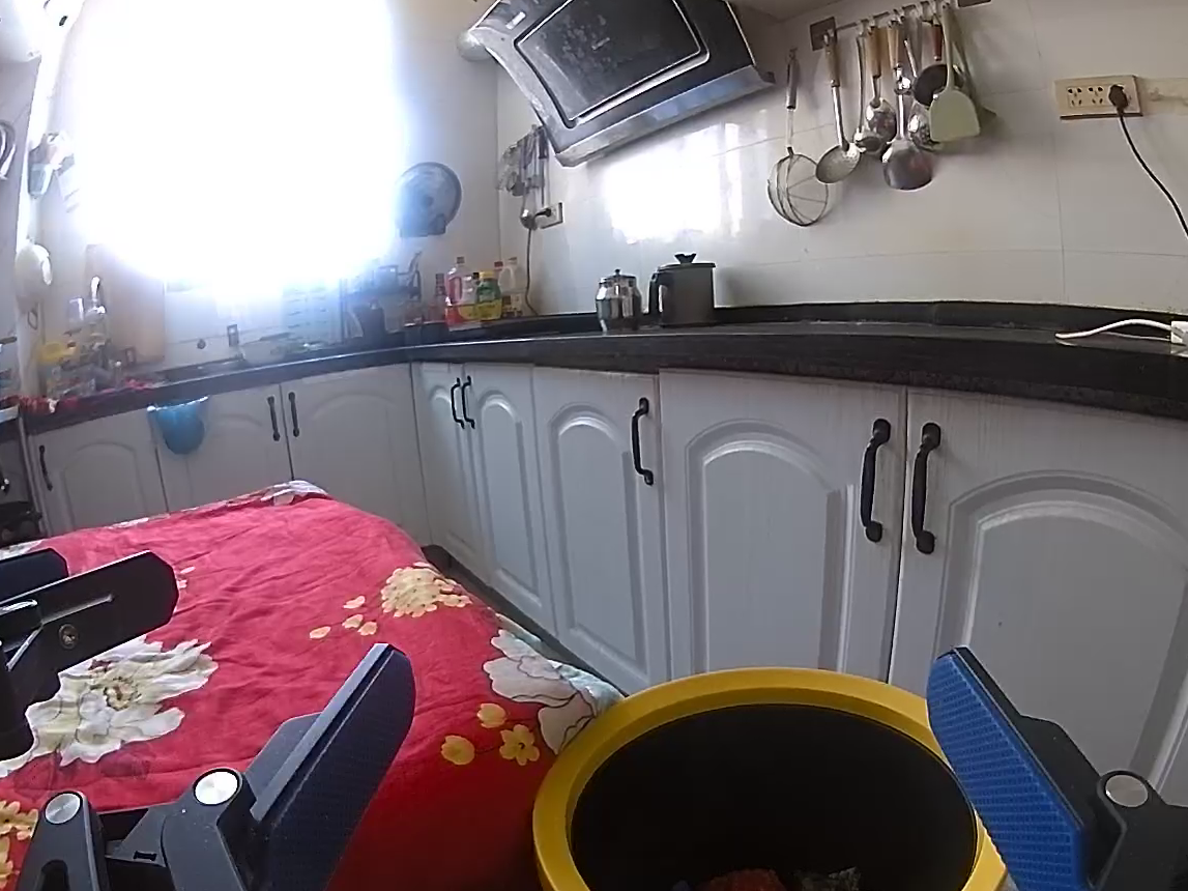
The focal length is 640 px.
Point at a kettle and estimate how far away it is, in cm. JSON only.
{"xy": [678, 291], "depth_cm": 145.5}
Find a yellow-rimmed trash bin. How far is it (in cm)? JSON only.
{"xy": [754, 768], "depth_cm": 44.3}
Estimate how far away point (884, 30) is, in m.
0.996
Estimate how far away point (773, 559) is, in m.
0.772
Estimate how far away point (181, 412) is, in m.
1.328
